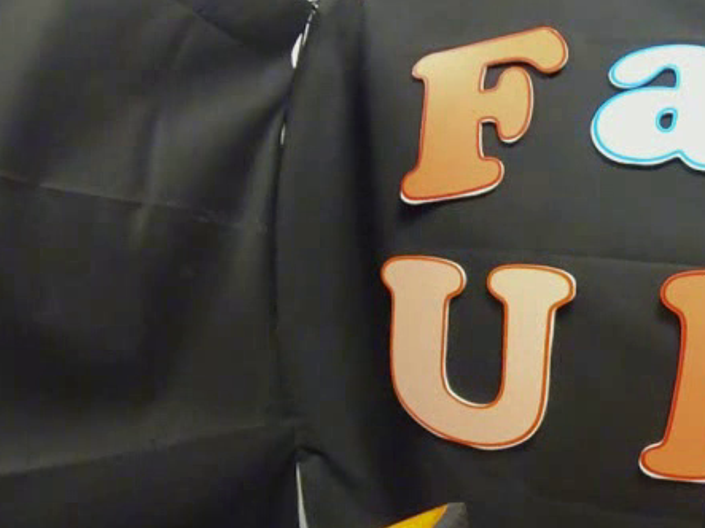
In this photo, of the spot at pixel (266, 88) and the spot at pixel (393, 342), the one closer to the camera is the spot at pixel (393, 342).
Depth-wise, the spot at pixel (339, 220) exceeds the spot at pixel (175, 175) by 5.2 inches.
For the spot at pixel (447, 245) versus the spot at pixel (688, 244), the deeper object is the spot at pixel (447, 245).
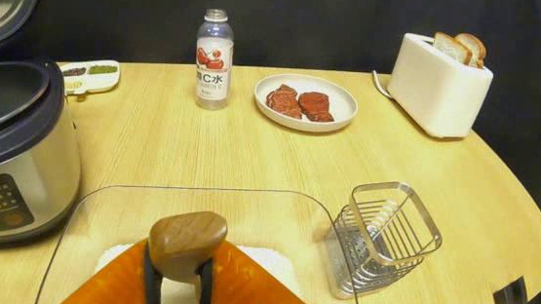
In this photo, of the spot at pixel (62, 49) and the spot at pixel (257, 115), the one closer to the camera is the spot at pixel (257, 115).
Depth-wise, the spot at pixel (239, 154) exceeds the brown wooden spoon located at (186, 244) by 13.8 inches.
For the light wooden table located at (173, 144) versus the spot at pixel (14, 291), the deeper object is the light wooden table located at (173, 144).
